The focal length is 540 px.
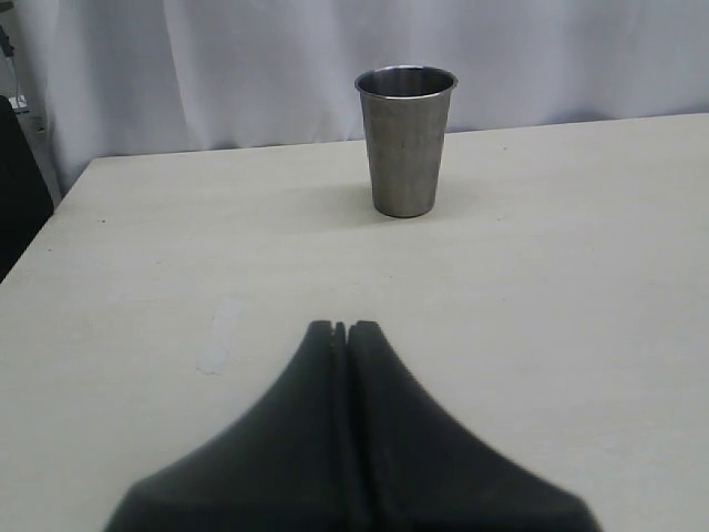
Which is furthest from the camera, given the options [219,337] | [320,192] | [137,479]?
[320,192]

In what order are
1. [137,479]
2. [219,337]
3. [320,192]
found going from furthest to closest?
[320,192] > [219,337] > [137,479]

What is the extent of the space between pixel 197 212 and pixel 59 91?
22.7 centimetres

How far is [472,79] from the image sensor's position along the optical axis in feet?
2.154

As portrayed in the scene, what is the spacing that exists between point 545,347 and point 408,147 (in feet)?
0.663

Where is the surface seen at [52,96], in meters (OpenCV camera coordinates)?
(-0.332, -0.160, 0.610)

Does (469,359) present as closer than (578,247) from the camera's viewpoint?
Yes

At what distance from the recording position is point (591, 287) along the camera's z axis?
0.415 metres

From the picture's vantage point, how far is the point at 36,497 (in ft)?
0.965

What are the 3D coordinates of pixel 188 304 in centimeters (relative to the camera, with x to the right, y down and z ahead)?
(-12.7, 4.9, 42.4)

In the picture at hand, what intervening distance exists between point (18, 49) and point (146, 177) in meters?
0.187

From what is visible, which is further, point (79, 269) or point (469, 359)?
point (79, 269)

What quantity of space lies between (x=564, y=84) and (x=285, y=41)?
1.127 ft

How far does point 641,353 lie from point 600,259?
0.348 ft

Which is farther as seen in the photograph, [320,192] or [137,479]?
[320,192]

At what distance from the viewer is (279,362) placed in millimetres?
365

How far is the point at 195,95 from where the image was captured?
2.059 ft

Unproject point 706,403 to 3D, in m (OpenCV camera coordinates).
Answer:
(0.206, 0.094, 0.320)

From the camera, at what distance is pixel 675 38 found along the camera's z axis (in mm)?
659

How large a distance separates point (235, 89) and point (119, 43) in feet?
0.417

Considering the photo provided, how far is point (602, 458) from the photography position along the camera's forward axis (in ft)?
0.965

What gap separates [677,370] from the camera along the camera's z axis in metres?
0.343

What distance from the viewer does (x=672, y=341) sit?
1.191 ft
